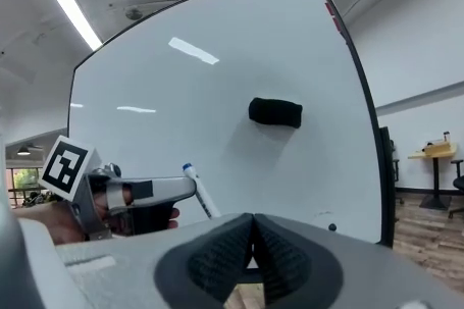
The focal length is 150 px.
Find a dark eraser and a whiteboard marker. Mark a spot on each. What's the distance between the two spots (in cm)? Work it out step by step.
Dark eraser: at (271, 112), depth: about 32.8 cm
Whiteboard marker: at (206, 203), depth: about 18.8 cm
Difference in the image plane: about 17.3 cm
Depth difference = 32.8 - 18.8 = 14.0 cm
Total distance = sqrt(difference in the image plane^2 + depth difference^2) = sqrt(17.3^2 + 14.0^2) = 22.3 cm
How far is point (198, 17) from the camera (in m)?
0.407
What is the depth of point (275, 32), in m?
0.378
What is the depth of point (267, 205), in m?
0.350
